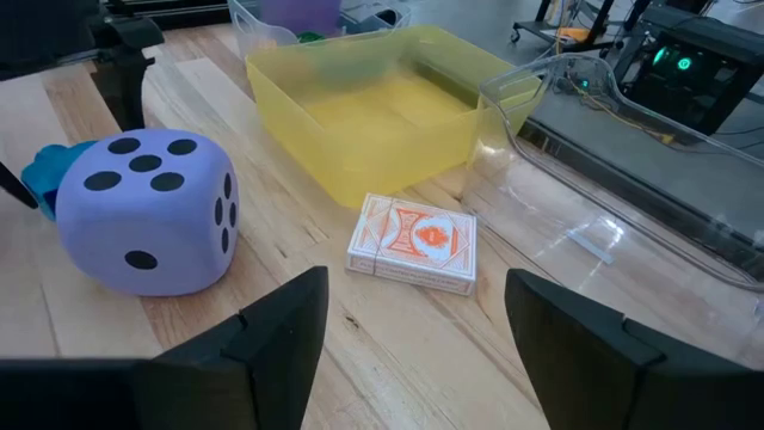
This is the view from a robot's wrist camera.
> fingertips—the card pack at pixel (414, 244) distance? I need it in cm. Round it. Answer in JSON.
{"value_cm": 18}
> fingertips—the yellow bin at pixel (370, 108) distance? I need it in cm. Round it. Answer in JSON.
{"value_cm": 37}
